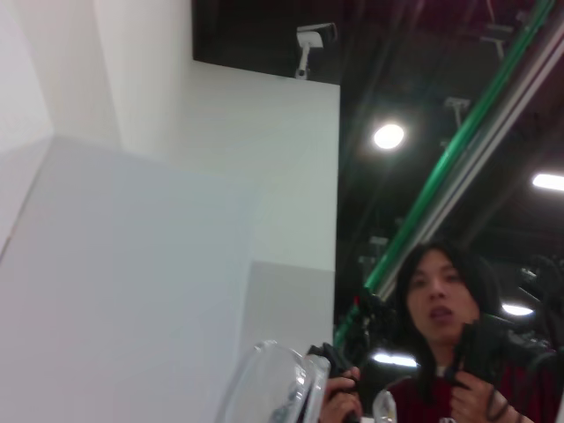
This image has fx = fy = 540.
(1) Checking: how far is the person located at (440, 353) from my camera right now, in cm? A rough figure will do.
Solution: About 112cm
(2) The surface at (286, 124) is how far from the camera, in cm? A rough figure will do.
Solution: About 269cm
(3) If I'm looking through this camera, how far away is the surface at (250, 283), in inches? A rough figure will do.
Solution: About 85in
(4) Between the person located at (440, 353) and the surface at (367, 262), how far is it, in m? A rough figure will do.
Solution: About 4.65m
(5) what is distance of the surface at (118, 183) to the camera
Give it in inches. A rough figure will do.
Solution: About 39in
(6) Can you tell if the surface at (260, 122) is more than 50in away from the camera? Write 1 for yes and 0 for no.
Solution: 1
